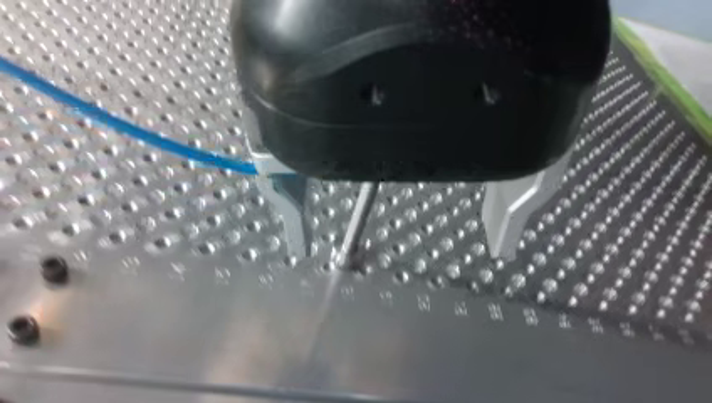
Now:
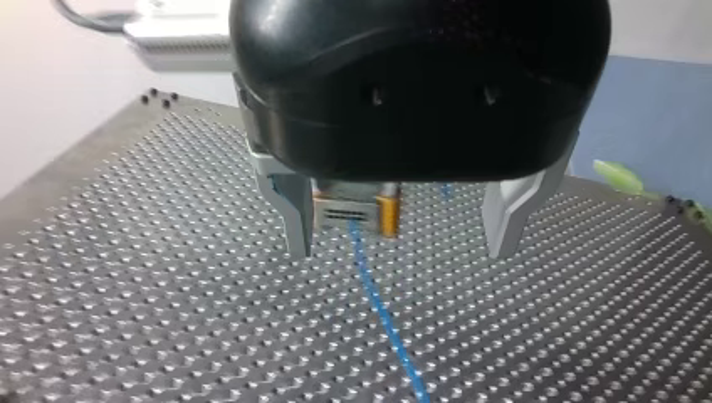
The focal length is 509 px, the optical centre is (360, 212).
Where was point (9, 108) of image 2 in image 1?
out of view
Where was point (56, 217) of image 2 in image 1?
out of view
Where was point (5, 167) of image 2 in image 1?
out of view
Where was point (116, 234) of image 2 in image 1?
out of view
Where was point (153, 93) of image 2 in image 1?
out of view
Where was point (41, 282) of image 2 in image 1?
out of view
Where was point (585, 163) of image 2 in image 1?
out of view
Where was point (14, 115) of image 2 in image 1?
out of view
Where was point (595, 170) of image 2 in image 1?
out of view
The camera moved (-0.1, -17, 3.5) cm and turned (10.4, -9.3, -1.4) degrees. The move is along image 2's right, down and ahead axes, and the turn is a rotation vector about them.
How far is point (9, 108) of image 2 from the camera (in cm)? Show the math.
Match in image 1: out of view, so can't triangulate
Depth by eye ≈ 115.0 cm
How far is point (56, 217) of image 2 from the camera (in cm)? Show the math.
Match in image 1: out of view, so can't triangulate
Depth by eye ≈ 47.5 cm
